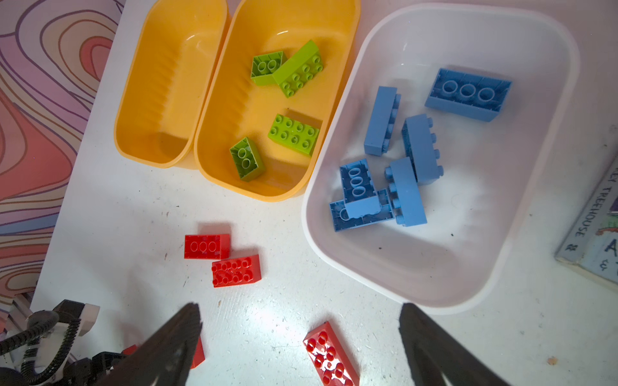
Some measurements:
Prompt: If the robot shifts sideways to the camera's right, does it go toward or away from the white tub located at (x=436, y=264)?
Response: Toward.

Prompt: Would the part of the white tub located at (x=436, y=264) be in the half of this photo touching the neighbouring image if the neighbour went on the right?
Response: Yes.

